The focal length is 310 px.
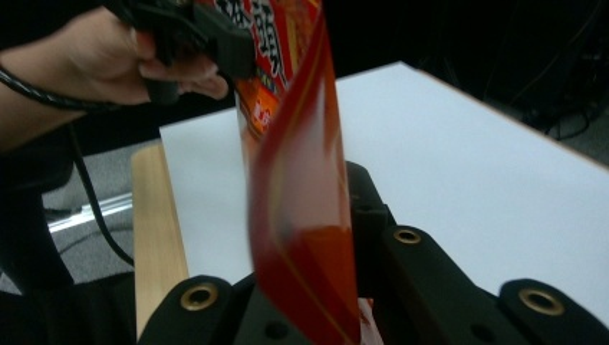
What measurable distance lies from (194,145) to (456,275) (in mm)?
475

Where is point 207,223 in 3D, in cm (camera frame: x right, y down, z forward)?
(-11.4, 6.1, 36.8)

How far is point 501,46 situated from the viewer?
1.331 meters

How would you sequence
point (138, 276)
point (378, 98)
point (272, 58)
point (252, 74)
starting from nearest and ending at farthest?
point (272, 58) < point (252, 74) < point (138, 276) < point (378, 98)

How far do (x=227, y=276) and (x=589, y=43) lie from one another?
67.16 inches

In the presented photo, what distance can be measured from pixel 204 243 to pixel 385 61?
1422mm

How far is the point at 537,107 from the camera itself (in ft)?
4.720

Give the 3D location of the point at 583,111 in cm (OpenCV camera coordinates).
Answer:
(132.2, -28.6, 146.4)

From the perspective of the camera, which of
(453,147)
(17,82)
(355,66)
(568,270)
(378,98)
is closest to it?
(17,82)

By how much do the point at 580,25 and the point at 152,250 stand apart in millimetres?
1556

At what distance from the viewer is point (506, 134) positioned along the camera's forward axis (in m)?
0.455

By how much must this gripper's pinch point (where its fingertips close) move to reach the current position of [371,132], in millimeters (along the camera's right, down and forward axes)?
(95, -67, 368)

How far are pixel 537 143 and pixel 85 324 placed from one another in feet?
1.983

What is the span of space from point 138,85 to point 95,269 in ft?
3.595

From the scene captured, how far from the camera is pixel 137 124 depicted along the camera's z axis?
132.8cm

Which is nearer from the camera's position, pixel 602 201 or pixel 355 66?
pixel 602 201

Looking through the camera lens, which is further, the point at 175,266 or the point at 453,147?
the point at 453,147

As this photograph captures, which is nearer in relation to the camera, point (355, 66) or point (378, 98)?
point (378, 98)

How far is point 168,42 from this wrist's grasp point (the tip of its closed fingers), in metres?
0.143

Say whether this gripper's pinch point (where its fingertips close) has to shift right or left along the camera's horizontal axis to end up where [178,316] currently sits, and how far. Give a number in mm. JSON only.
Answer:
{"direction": "left", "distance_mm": 30}

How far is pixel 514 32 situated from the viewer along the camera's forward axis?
1.288 metres

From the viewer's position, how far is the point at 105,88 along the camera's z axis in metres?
0.252

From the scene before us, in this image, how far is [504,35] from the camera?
129.5 centimetres

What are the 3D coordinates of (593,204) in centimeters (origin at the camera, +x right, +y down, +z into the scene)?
(32.4, 3.7, 34.7)

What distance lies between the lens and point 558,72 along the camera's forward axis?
1.307 meters

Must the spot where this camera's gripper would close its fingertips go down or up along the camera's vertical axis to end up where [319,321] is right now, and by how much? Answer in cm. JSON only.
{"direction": "down", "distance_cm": 2.0}

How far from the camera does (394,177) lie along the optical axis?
403 mm
